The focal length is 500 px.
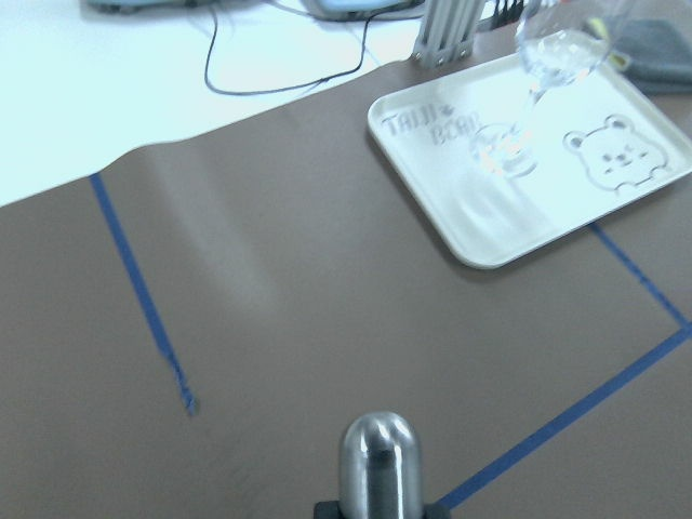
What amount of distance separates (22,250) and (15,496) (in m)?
0.17

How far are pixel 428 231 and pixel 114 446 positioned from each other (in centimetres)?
27.2

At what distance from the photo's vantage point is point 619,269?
402 mm

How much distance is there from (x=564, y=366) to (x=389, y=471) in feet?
0.87

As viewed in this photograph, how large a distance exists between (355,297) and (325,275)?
0.093 feet

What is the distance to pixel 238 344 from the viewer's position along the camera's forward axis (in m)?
0.36

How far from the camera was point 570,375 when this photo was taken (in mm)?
363

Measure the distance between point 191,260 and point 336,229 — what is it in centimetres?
11.4

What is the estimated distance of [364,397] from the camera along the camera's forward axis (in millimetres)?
347

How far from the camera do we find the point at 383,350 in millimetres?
362

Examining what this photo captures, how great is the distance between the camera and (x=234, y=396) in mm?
342

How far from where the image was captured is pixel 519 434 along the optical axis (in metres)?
0.34

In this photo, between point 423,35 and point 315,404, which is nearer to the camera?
point 315,404

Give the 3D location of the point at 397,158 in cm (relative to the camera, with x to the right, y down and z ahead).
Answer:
(4.4, -9.0, 43.7)

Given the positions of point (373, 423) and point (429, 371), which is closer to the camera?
point (373, 423)

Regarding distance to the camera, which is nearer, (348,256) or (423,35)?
(348,256)

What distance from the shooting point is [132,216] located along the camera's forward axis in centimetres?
39.3

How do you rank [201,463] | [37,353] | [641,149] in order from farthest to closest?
[641,149], [37,353], [201,463]

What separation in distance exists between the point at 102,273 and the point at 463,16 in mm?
400

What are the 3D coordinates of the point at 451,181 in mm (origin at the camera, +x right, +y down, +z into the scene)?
(90, -70, 431)

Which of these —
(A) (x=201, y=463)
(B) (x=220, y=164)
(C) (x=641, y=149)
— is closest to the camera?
(A) (x=201, y=463)

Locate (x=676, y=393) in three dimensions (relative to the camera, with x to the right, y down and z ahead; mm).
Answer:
(239, 95, 362)

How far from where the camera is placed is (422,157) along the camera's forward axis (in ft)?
1.45
